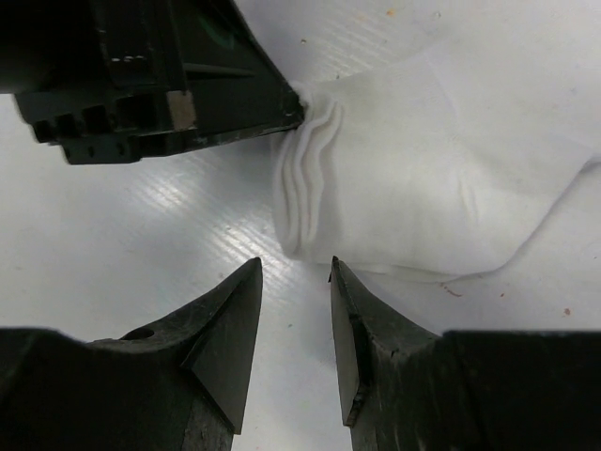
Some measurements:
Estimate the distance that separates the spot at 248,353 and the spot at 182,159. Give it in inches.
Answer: About 4.7 in.
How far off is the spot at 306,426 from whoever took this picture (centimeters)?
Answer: About 19.0 cm.
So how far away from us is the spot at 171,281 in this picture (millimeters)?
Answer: About 203 mm.
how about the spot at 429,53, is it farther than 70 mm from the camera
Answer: Yep.
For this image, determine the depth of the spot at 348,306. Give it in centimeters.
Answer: About 9.7 cm.
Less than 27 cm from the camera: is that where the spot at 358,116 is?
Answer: Yep.
